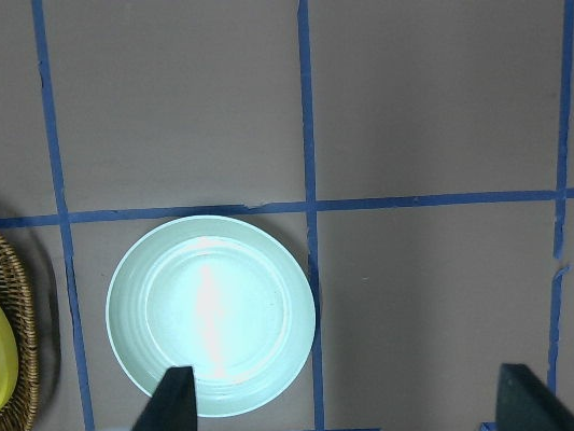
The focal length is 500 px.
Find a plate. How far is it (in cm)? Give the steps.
Location: (210, 296)
Edge pixels: (113, 275), (308, 352)
Size in the image = √((308 - 113)² + (352 - 275)²) = 210 px
Real size ≈ 19.9 cm
Depth = focal length × real size / size in the image = 500 × 19.9 / 210 = 47.4 cm
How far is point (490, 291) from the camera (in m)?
0.498
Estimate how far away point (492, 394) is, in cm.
51.7
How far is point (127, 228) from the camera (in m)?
0.486
